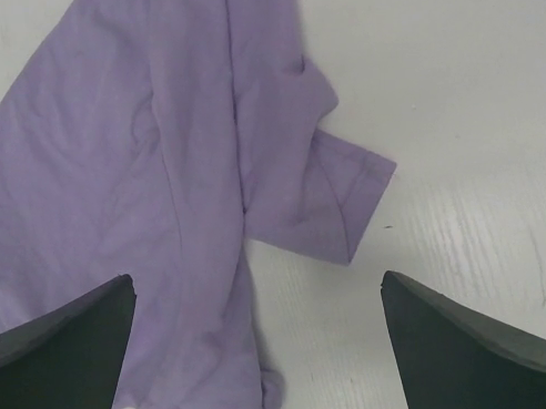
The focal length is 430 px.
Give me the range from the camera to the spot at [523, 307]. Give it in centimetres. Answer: 27.5 cm
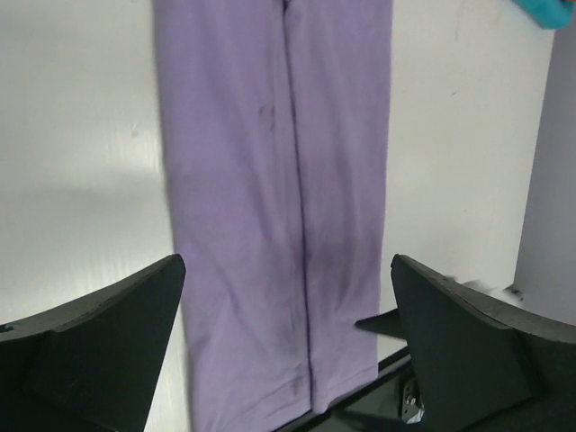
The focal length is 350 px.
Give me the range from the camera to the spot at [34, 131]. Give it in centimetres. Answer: 20.7 cm
